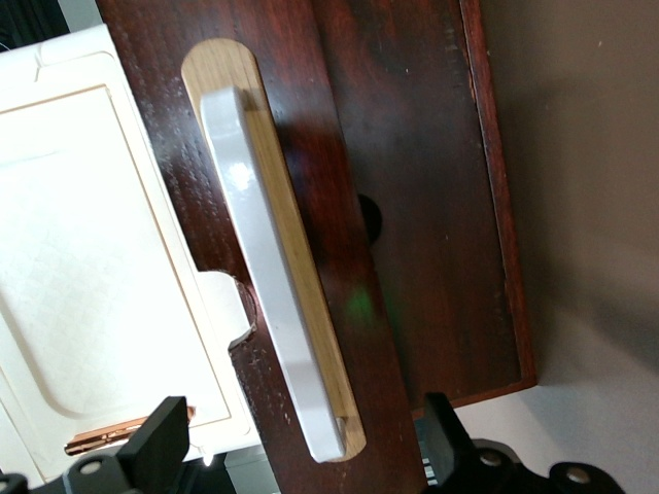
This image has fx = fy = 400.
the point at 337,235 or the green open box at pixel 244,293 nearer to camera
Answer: Green open box not visible
Find a handle and give the pixel.
Answer: 269,279
Please report the distance between the lens and the point at 149,282. Roughly is fine. Don't use digits.
Answer: Thirty centimetres
